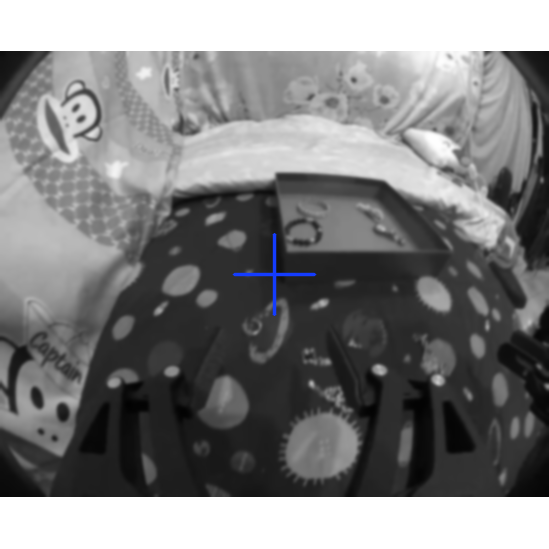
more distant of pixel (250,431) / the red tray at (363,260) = The red tray at (363,260).
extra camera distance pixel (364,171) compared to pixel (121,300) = 22.8 centimeters.
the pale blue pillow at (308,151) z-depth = 54.2 centimeters.
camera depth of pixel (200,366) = 7.9 centimeters.
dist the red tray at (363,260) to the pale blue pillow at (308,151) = 47.4 centimeters.
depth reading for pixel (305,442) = 12.7 centimeters.
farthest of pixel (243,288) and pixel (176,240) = Pixel (176,240).
